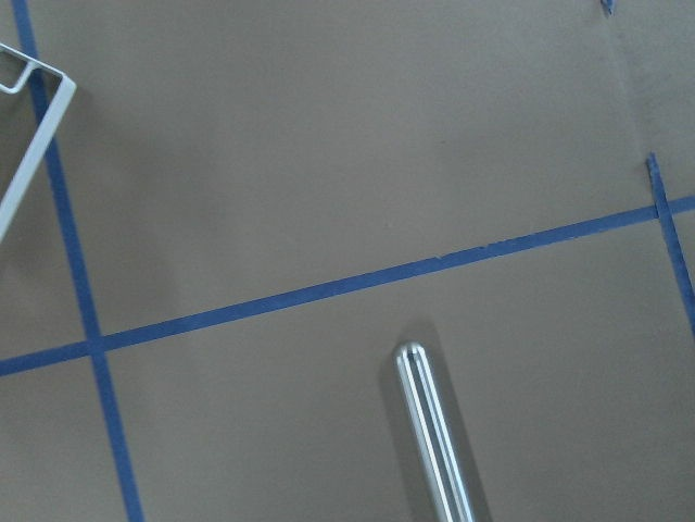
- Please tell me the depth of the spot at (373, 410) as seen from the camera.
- 13.2 inches
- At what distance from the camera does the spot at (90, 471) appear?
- 12.6 inches
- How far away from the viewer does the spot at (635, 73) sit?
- 14.3 inches
